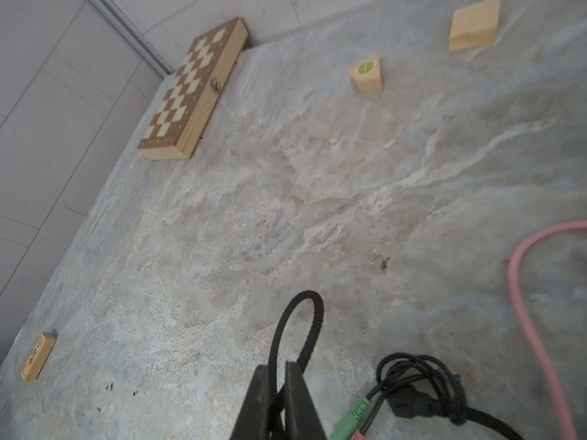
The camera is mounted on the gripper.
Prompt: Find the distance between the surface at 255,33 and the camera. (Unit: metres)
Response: 0.445 metres or so.

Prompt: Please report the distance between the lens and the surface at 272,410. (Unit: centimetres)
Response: About 7.9 centimetres from the camera.

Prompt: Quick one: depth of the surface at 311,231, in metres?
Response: About 0.221 metres.

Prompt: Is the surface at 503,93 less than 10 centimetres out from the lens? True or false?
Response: False

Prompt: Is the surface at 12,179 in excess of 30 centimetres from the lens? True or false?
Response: True

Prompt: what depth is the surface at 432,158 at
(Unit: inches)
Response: That's 7.9 inches.

